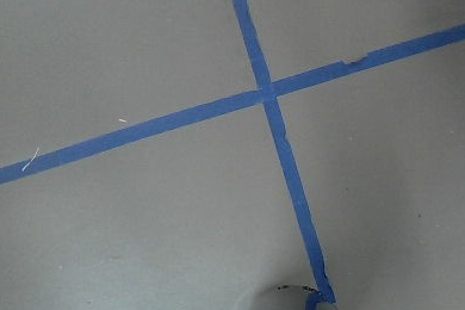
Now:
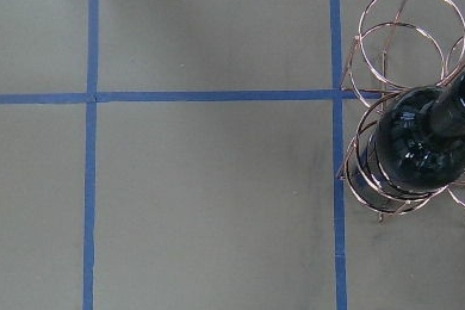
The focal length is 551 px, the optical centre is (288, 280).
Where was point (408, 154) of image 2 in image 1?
out of view
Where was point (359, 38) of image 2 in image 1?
out of view
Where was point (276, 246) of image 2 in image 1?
out of view
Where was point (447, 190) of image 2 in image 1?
out of view
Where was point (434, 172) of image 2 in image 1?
out of view
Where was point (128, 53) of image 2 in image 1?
out of view
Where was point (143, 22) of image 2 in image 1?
out of view
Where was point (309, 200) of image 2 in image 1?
out of view
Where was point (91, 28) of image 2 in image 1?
out of view
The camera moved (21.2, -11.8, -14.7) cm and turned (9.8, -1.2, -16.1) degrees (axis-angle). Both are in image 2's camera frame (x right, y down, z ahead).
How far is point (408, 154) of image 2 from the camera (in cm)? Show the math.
Match in image 1: out of view, so can't triangulate
Depth ~ 37.0 cm
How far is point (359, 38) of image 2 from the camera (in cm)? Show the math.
Match in image 1: out of view, so can't triangulate
Depth ~ 45.1 cm
